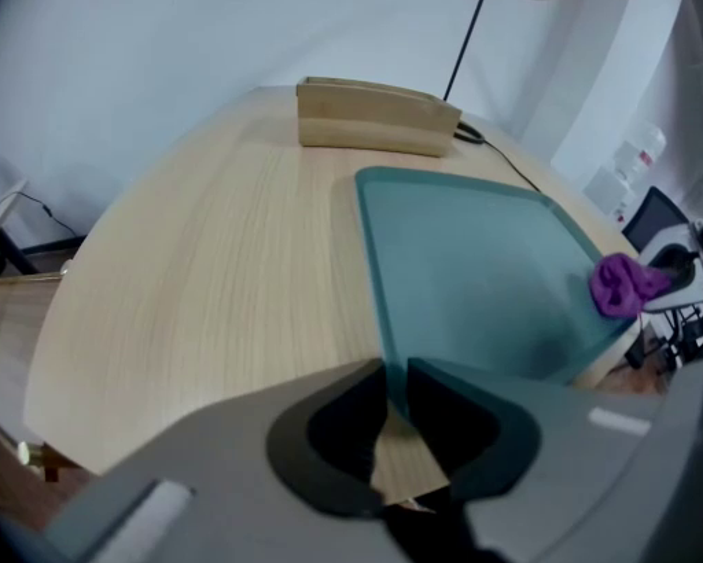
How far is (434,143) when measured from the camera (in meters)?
0.25

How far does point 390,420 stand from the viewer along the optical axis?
0.11 m

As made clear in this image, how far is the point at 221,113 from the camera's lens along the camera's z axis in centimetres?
33.3

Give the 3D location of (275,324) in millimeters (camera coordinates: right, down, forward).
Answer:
(-43, 25, 115)

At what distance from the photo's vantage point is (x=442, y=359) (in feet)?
0.41

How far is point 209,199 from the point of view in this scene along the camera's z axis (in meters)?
0.17

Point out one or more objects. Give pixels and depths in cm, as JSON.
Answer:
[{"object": "tray", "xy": [485, 269], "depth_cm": 15.5}]

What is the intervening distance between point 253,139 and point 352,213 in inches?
8.84

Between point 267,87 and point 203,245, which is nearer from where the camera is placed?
point 203,245

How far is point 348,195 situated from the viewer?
0.619ft

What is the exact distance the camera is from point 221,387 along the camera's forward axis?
3.66 inches

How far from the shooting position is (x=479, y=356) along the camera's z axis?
0.13 meters

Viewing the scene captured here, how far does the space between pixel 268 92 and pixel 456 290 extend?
760mm

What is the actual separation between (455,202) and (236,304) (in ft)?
0.76

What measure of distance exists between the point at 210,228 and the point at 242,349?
105 mm

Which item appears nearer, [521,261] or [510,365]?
[510,365]

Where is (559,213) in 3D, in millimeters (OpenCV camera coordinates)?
(330, -103, 222)

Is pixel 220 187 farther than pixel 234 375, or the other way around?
pixel 220 187
